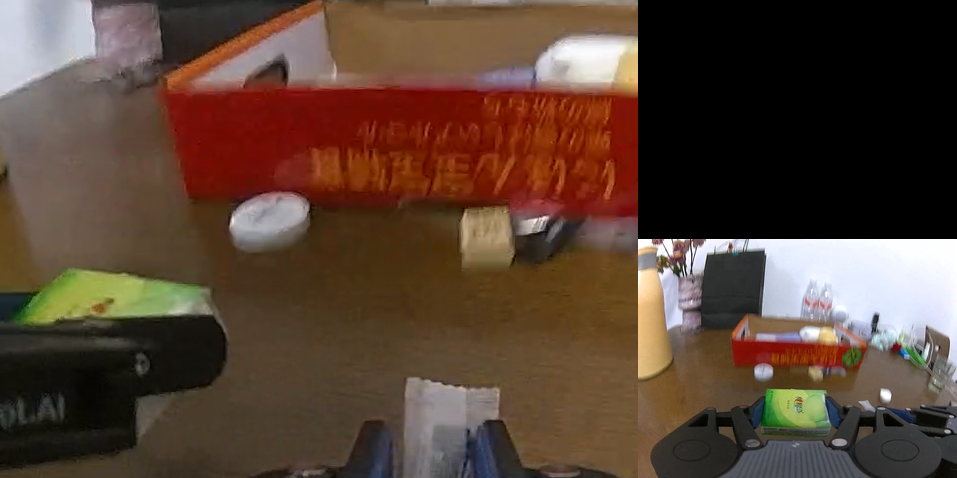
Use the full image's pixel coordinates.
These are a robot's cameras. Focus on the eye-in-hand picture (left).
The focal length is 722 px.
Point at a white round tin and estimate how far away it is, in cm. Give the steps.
Pixel: (269, 221)
Opposite edges: (228, 230), (309, 214)
Size in pixels = √((309 − 228)² + (230 − 214)²) = 83 px
Actual size ≈ 4.2 cm
Depth = focal length × actual size ÷ size in pixels = 722 × 4.2 ÷ 83 = 36.5 cm
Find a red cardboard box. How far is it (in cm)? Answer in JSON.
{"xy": [480, 158], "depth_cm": 34.3}
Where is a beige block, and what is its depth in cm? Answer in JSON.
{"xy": [487, 237], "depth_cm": 32.2}
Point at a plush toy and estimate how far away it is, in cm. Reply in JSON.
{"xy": [626, 66], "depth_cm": 42.2}
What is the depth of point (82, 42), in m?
0.863
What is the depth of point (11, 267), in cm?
35.6
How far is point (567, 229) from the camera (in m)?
0.333
